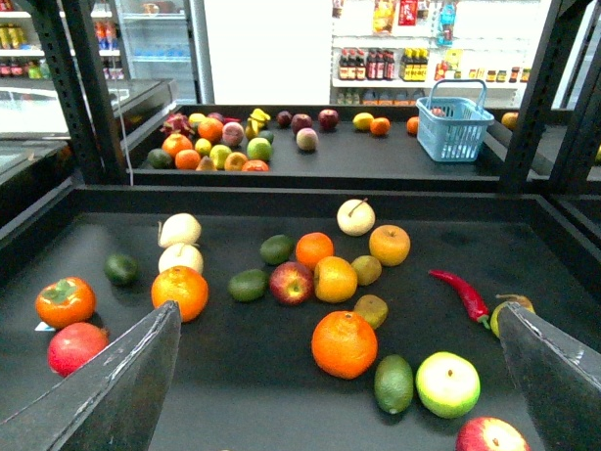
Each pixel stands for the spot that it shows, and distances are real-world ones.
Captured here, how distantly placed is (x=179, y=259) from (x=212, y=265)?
106mm

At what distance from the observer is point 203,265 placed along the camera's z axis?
77.3cm

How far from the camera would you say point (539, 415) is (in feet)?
0.282

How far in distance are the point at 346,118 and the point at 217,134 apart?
629mm

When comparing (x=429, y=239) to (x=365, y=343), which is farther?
(x=429, y=239)

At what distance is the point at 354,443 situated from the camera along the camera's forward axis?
1.658 ft

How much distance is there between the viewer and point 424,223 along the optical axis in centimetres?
97.8

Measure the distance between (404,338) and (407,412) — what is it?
0.457ft

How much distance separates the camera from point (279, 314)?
2.311ft

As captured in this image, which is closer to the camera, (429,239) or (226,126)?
(429,239)

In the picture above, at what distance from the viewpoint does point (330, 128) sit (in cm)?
165.4

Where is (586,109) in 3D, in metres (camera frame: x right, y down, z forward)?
(0.678, -0.276, 0.911)

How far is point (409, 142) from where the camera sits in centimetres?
151.9

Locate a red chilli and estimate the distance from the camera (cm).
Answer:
(460, 292), 73.4 cm

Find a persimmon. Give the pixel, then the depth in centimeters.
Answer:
[65,300], 64.3 centimeters

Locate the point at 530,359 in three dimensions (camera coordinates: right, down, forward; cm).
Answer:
(5.2, 3.0, 8.7)

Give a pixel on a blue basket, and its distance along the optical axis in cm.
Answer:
[453,129], 130.0 cm

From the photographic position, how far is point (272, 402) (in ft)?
1.824

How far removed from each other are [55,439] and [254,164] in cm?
113.1

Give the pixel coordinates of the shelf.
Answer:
(286,199)

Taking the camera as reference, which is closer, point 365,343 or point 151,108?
point 365,343
